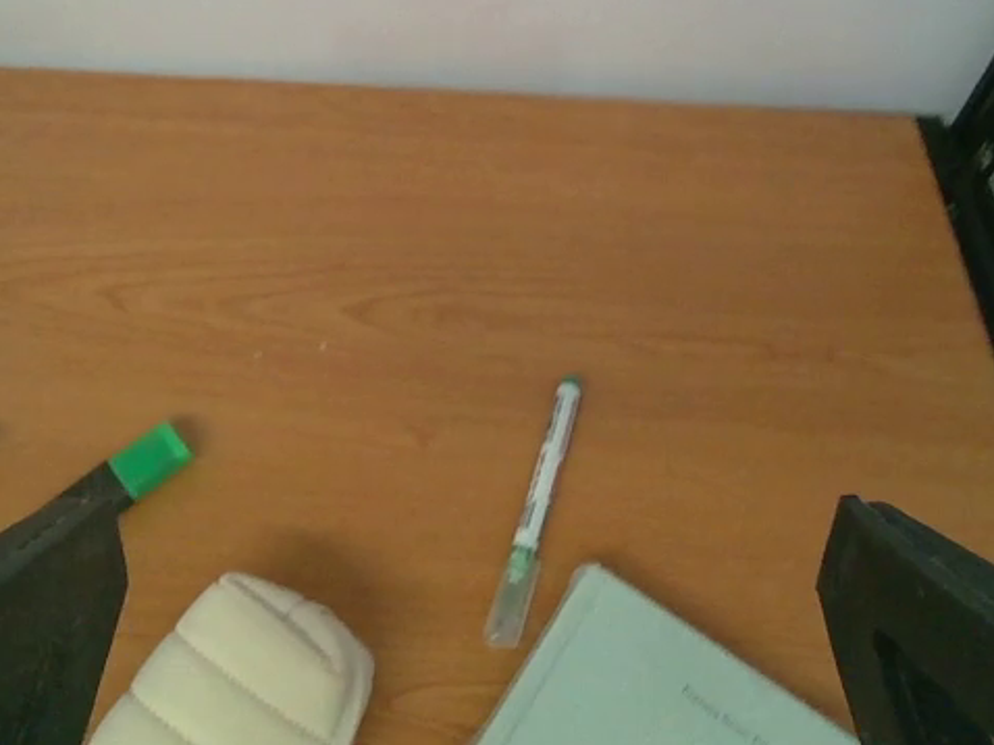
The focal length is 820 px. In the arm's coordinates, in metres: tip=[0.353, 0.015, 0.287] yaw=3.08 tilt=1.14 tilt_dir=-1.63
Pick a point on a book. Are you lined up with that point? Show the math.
Book: pixel (620, 679)
Going straight down, the gripper lands: below the picture
Offset right in the picture ≈ 0.057 m
Offset up in the picture ≈ 0.042 m
Picture right, in the arm's axes = (cos(yaw), sin(yaw)) = (cos(3.08), sin(3.08)) = (-0.998, 0.062)
Picture up, in the arm's axes = (-sin(yaw), cos(yaw)) = (-0.062, -0.998)
Move = offset right · picture right + offset up · picture up = 0.057 · (-0.998, 0.062) + 0.042 · (-0.062, -0.998) = (-0.059, -0.038) m
New position = tip + move = (0.353, 0.015) + (-0.059, -0.038) = (0.294, -0.023) m
Length of the move = √((-0.059)² + (-0.038)²) = 0.070 m
Lined up (within 0.02 m)? 0.070 ≥ 0.02, so no
